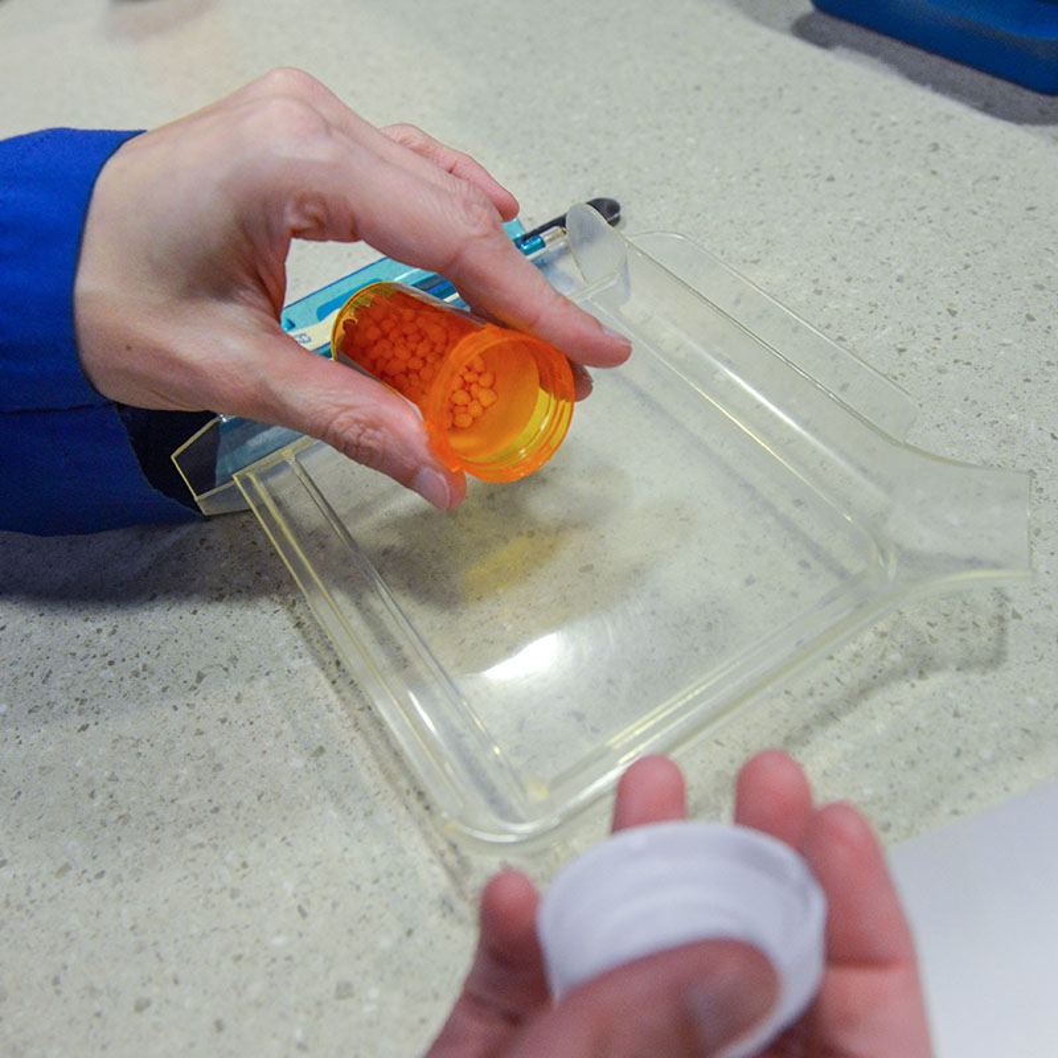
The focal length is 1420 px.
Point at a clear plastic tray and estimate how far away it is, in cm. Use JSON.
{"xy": [631, 544], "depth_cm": 37.5}
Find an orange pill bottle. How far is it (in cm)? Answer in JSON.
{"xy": [460, 378], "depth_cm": 34.8}
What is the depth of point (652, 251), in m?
0.431
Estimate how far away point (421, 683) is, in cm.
35.1
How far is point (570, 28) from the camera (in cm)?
55.7
